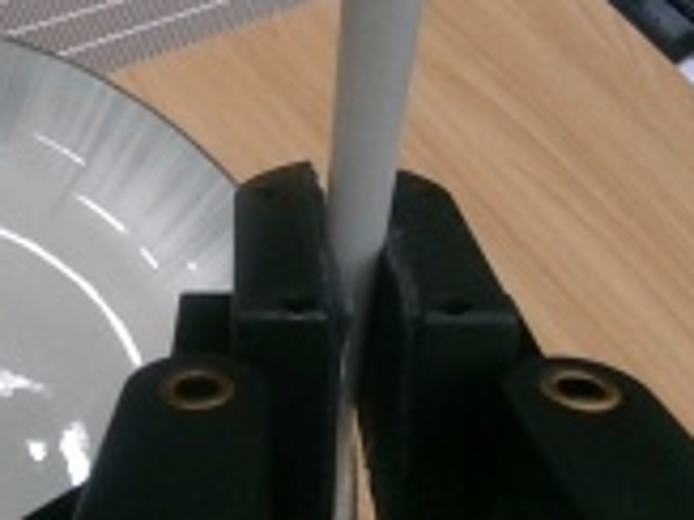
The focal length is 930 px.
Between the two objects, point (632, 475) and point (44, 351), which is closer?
point (632, 475)

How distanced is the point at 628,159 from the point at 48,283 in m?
0.250

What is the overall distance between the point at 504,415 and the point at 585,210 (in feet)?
0.934

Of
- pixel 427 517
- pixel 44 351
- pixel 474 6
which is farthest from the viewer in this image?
pixel 474 6

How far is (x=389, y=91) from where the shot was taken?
0.080 meters

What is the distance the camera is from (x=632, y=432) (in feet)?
0.226

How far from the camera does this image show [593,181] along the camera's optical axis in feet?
1.181

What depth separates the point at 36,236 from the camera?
214mm

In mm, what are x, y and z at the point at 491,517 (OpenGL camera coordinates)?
(12, -21, -80)

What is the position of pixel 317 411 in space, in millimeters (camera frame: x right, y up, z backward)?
(-3, -13, -79)

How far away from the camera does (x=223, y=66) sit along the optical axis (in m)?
0.299

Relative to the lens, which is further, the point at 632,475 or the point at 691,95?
the point at 691,95

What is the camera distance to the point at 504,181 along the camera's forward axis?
1.099 ft

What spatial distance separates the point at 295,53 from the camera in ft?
1.052

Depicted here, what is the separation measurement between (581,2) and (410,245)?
1.241 feet

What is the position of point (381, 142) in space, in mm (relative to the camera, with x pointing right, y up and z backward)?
(3, 11, -83)

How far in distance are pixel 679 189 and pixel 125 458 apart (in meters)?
0.353

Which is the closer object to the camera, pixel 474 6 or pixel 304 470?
pixel 304 470

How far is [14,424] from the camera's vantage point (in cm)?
19.4

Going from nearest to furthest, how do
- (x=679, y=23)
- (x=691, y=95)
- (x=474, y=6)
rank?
(x=474, y=6) < (x=691, y=95) < (x=679, y=23)

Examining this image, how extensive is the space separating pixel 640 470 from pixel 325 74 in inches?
10.64

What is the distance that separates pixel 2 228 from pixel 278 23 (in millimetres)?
149

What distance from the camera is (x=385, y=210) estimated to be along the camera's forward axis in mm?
89
